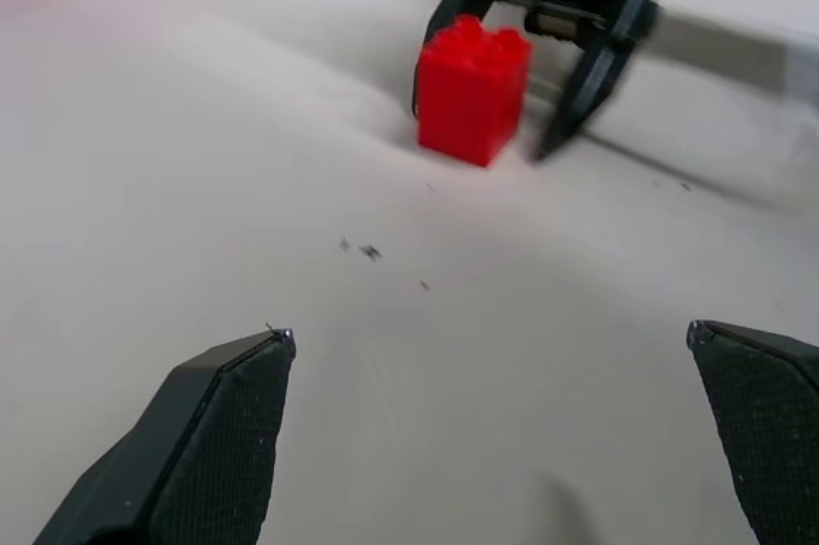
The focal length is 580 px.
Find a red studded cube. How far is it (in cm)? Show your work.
Pixel: (474, 67)
Edges: (452, 155), (484, 31)
Size in pixels = sqrt((484 - 452)**2 + (155 - 31)**2) = 128 px
Physical size ~ 4.5 cm
Distance = focal length * physical size / size in pixels = 580 * 4.5 / 128 = 20.4 cm
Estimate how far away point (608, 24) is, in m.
0.21
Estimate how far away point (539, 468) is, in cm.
13.6
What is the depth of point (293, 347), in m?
0.10
